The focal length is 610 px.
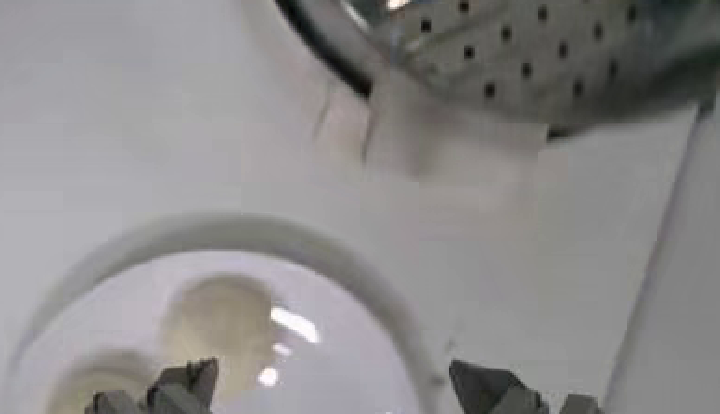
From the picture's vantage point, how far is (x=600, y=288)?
0.529 m

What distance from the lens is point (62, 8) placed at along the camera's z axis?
0.418 meters

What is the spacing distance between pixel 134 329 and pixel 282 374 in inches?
4.54

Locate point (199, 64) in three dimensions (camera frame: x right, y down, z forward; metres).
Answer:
(-0.119, -0.105, 0.443)

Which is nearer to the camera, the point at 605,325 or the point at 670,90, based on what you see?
the point at 670,90

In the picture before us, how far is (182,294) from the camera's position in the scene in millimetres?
425

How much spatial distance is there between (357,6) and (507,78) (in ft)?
0.304

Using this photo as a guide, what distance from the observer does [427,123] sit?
286 millimetres

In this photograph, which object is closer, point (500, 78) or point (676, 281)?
point (500, 78)

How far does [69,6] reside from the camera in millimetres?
420

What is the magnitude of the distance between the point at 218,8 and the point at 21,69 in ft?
0.481

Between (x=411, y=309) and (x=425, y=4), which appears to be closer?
(x=425, y=4)

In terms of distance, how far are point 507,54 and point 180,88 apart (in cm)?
23.2

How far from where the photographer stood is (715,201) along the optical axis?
55.6 centimetres

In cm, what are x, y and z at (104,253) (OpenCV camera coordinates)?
(-18.6, 3.4, 42.7)

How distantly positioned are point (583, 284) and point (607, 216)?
0.061 m

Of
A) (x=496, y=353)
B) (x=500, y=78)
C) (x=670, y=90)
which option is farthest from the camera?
(x=496, y=353)

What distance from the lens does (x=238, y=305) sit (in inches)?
17.23

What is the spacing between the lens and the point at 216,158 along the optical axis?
0.447 meters

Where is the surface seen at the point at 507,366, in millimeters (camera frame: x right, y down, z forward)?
(120, 132, 508)

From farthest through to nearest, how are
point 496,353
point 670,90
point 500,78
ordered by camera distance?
point 496,353 > point 500,78 > point 670,90

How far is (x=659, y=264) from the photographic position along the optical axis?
0.543 meters

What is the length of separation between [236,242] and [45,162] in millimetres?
148
